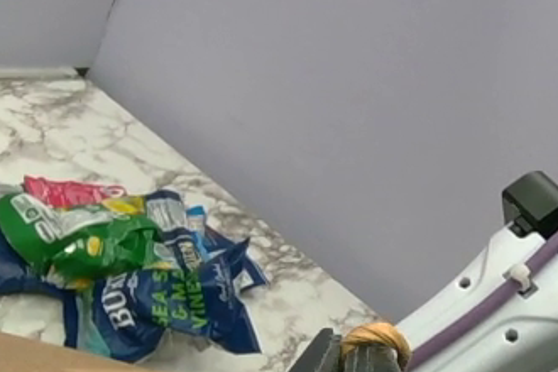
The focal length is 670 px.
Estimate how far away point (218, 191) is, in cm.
91.0
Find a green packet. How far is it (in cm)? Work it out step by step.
Position in the image: (93, 242)
Opposite edges: (8, 239), (158, 243)
Span in the image = √((158 - 8)² + (243 - 239)²) = 150 px
Physical span ≈ 12.8 cm
Distance from the camera = focal length · physical span / span in the image = 670 · 12.8 / 150 = 57.2 cm
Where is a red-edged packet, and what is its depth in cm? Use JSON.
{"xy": [56, 193], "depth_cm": 63.9}
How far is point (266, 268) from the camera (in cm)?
82.7
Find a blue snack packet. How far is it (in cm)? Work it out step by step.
Position in the image: (124, 315)
Opposite edges: (71, 320), (239, 298)
Span in the image = √((239 - 71)² + (320 - 298)²) = 169 px
Physical span ≈ 14.8 cm
Distance from the camera = focal length · physical span / span in the image = 670 · 14.8 / 169 = 58.7 cm
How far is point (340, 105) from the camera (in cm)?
87.6
